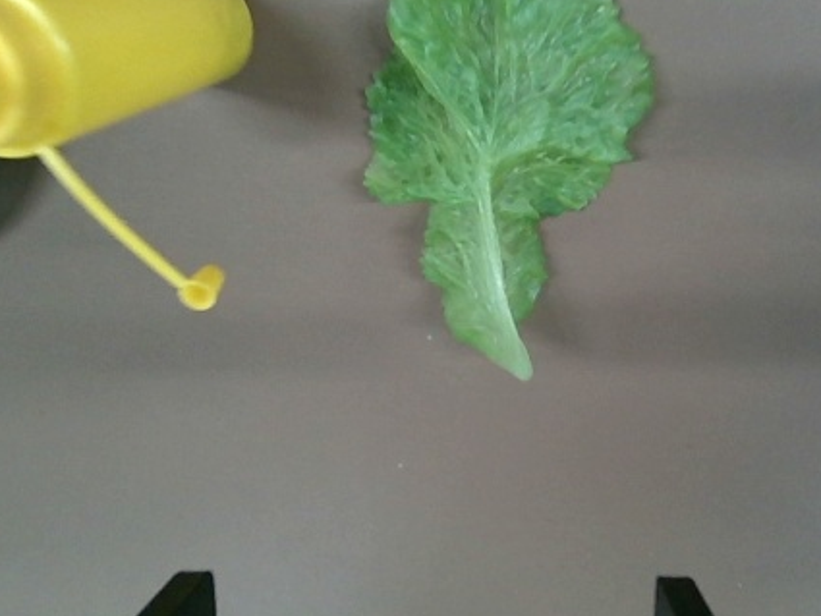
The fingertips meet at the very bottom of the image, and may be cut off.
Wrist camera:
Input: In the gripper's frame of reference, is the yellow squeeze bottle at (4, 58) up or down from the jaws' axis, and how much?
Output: up: 0.12m
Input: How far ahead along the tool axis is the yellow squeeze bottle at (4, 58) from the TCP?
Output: 0.03m
